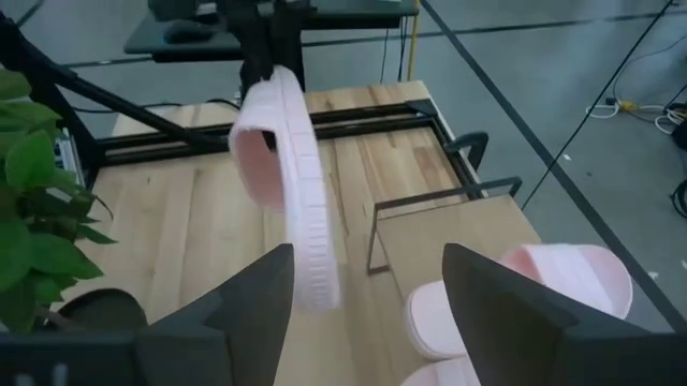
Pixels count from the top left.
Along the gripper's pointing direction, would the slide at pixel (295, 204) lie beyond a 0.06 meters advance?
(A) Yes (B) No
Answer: (A) Yes
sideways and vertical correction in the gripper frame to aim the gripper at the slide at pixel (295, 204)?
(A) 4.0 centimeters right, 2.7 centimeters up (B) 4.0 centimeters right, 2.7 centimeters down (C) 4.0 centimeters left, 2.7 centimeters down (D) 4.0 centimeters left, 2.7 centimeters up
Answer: (C) 4.0 centimeters left, 2.7 centimeters down
